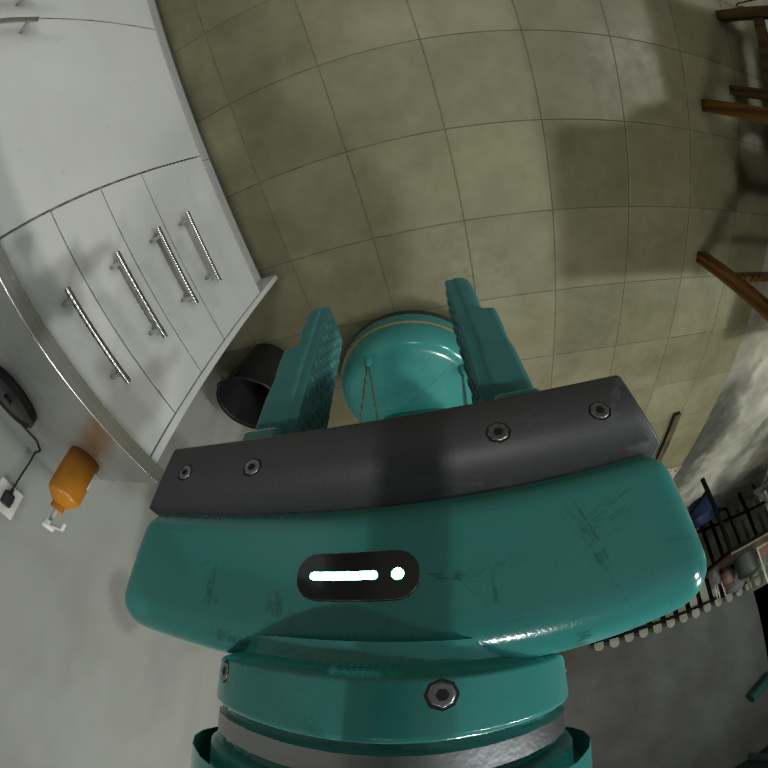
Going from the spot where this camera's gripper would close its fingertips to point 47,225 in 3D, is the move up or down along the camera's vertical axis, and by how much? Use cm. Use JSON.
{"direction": "up", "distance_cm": 23.2}

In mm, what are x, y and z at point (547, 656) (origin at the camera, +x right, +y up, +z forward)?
(24, -40, 35)

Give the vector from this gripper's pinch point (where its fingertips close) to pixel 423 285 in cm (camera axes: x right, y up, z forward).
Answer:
(13.3, 30.8, 99.3)

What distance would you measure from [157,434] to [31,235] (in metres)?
0.449

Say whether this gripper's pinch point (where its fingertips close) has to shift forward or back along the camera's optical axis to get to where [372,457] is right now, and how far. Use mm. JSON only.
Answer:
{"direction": "back", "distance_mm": 87}

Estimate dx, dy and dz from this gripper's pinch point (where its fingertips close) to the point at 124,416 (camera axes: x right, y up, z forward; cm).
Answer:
(-47.5, -9.1, 34.6)

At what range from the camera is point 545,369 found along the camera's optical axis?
52.61 inches

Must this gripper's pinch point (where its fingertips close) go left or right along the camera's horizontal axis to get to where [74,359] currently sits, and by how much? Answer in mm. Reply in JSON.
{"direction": "left", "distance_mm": 513}

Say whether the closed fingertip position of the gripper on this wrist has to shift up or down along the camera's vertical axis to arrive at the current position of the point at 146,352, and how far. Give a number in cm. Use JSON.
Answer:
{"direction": "up", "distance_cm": 3.1}

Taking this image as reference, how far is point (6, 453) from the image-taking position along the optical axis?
0.482 meters

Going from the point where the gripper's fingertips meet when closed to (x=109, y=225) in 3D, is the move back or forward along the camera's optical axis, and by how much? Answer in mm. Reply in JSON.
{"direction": "forward", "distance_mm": 314}

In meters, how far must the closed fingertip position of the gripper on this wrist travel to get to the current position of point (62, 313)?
0.582

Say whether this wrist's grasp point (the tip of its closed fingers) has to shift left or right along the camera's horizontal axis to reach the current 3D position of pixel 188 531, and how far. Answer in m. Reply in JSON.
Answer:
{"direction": "left", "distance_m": 0.043}

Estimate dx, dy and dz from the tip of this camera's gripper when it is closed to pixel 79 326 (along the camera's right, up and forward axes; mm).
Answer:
(-519, 65, 261)

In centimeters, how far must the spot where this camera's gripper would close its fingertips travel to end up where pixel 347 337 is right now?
118.1

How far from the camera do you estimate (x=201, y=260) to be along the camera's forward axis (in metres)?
0.753

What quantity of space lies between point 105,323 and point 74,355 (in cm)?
9.3

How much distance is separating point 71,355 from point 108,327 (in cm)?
10.0

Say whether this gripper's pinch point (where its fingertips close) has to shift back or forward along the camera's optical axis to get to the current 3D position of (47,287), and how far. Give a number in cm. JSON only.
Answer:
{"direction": "forward", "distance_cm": 19.2}

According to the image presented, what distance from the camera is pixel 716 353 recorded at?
1.152 meters
